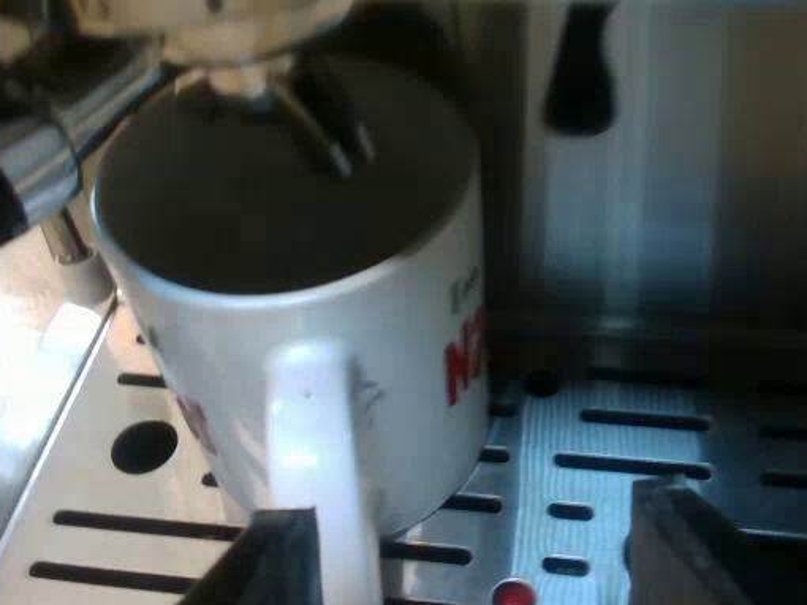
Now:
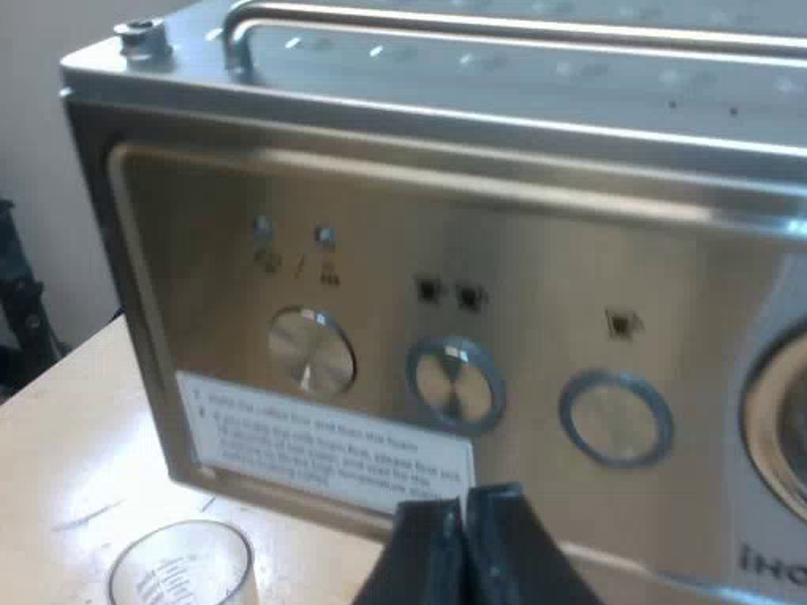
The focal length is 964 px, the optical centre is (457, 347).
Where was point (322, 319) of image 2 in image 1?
out of view
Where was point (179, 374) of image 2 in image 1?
out of view
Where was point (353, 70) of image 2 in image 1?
out of view
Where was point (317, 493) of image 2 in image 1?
out of view
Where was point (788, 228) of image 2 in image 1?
out of view
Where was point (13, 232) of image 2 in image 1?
out of view
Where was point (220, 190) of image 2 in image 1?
out of view
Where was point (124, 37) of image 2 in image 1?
out of view
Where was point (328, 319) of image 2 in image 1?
out of view
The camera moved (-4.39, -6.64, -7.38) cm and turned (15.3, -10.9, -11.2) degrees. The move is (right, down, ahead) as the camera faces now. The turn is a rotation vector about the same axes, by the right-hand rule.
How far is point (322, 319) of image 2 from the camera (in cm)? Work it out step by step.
Match in image 1: out of view, so can't triangulate
Depth by eye: about 18.1 cm
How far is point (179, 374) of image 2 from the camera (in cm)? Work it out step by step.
Match in image 1: out of view, so can't triangulate
Depth by eye: about 20.7 cm
